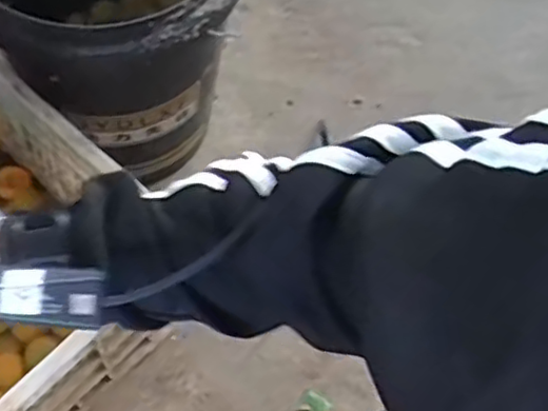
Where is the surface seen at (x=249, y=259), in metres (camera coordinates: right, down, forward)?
(-0.015, 0.029, 0.386)

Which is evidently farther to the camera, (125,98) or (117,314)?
(125,98)

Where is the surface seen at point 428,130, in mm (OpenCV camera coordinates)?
(71, -36, 356)

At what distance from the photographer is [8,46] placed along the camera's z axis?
0.676 m

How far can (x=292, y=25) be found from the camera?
119.6 cm

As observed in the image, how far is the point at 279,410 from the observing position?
34.15 inches

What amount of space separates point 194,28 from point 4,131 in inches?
11.83

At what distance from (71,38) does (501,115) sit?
68.2 cm

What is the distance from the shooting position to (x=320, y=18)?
4.113 feet

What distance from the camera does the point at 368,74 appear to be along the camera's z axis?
1.171 m

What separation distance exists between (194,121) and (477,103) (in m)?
0.419

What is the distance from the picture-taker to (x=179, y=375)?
2.846 feet

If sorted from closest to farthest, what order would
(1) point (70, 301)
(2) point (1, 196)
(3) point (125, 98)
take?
1. (1) point (70, 301)
2. (3) point (125, 98)
3. (2) point (1, 196)

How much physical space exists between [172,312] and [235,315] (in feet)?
0.120

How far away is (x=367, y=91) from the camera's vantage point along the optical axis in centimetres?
114.5

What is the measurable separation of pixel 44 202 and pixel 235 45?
0.416m

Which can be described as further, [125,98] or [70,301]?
[125,98]

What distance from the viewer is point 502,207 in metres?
0.217

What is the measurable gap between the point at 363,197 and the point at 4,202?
2.265 feet

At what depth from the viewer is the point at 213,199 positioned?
1.324 feet

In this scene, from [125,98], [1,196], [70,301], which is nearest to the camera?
[70,301]

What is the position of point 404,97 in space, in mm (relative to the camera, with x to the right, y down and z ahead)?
(191, -166, 1132)
